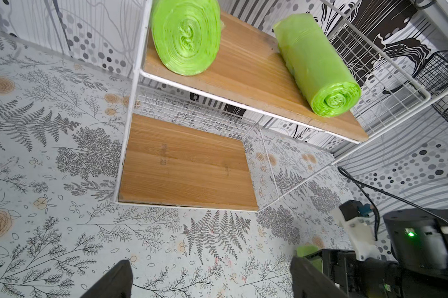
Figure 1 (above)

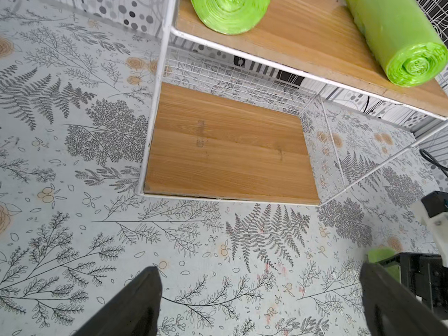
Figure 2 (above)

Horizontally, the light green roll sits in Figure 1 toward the right.
